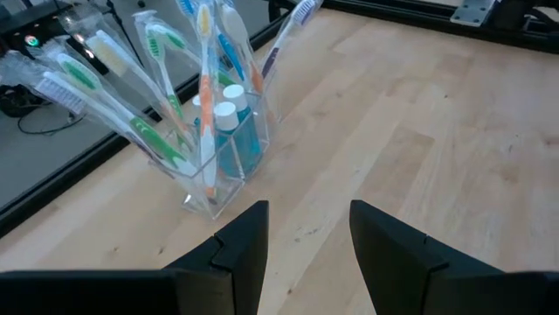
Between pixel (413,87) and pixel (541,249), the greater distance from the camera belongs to pixel (413,87).
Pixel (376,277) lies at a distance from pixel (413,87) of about 41 centimeters.
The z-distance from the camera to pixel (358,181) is 33 centimeters.
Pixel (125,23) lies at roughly 268 centimeters from the camera.
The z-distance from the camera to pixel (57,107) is 190 centimeters.
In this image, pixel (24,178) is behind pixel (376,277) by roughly 144 centimeters.
